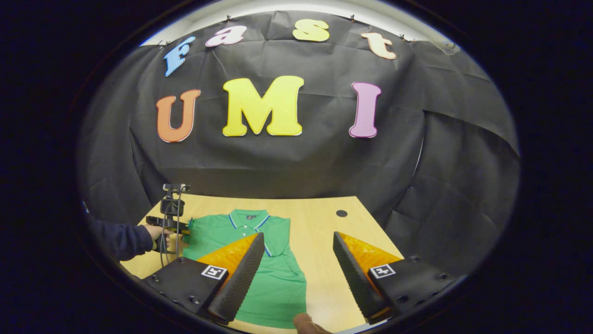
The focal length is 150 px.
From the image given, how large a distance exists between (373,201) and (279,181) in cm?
57.3

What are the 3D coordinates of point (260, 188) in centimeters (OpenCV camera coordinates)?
(-18.1, 9.9, 72.4)

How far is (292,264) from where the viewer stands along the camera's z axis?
366 millimetres

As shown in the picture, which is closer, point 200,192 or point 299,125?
point 299,125

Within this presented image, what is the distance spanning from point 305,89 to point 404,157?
66.1cm

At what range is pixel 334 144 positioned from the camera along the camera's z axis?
65.8 centimetres

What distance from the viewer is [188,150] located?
0.594 metres

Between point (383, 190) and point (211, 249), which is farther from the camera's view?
point (383, 190)

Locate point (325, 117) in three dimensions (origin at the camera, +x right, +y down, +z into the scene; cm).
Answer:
(12.8, -27.0, 61.2)

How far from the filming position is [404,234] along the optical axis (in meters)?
0.743

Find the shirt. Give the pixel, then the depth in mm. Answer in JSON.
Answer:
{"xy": [278, 283], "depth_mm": 291}

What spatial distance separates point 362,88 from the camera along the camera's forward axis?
1.842 feet

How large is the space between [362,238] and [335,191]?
34.7cm

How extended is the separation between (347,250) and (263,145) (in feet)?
1.972

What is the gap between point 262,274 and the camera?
317 millimetres

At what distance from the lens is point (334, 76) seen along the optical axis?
1.794ft

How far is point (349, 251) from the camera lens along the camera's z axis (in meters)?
0.100

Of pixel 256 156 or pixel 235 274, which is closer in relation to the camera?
pixel 235 274
